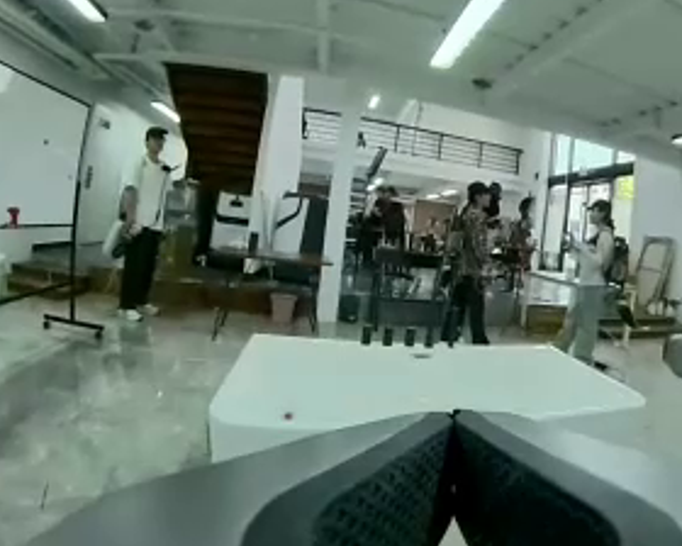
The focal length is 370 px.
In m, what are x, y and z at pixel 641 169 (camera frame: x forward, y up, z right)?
(5.042, 1.848, 5.384)

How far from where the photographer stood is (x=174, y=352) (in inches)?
114.00

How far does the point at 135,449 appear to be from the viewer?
166.3 centimetres

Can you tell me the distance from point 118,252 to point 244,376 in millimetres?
3109

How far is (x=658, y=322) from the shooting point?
413.7 cm

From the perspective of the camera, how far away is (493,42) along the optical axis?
9.140 feet

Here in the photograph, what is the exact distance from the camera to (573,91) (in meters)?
3.297

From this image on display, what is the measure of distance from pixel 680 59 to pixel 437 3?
7.454 feet

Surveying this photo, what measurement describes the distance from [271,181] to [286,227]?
22.64 inches

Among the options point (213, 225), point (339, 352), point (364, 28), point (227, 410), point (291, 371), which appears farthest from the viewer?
point (213, 225)

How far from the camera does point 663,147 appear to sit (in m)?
3.939

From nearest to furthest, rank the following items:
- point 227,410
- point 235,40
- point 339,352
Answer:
point 227,410 → point 339,352 → point 235,40

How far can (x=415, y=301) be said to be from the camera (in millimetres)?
3987

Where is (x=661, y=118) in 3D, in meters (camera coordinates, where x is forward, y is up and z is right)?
(3.029, 1.829, 3.707)

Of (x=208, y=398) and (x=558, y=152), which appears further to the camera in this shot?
(x=558, y=152)

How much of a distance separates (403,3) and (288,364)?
2.825 metres

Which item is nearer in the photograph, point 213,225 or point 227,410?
point 227,410

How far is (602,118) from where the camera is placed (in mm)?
3775

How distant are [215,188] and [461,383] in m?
4.603

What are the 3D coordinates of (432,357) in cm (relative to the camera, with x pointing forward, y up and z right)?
(159.6, -38.0, 39.1)

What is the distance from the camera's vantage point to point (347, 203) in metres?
4.055

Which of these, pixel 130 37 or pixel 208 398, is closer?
pixel 208 398

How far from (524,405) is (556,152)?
5472mm
